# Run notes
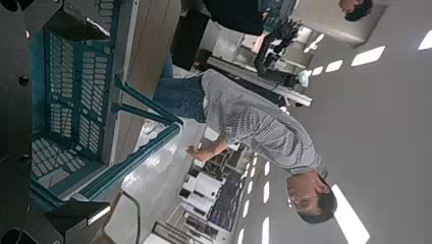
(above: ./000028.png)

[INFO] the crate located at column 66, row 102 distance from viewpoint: 38.8 cm
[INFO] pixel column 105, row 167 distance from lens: 39.7 cm
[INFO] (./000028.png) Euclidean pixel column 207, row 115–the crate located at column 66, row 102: 73.2 cm
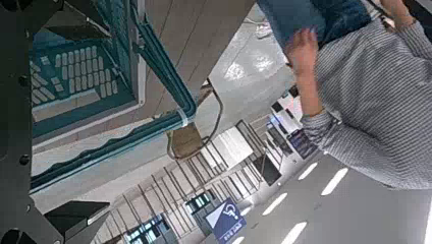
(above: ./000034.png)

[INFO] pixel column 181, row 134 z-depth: 190.5 cm
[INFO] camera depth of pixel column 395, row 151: 62.5 cm
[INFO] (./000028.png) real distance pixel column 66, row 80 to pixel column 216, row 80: 78.7 cm
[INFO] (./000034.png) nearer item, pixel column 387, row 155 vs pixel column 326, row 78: pixel column 387, row 155
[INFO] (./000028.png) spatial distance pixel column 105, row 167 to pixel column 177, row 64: 202.3 cm
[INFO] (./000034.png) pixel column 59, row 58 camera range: 35.7 cm
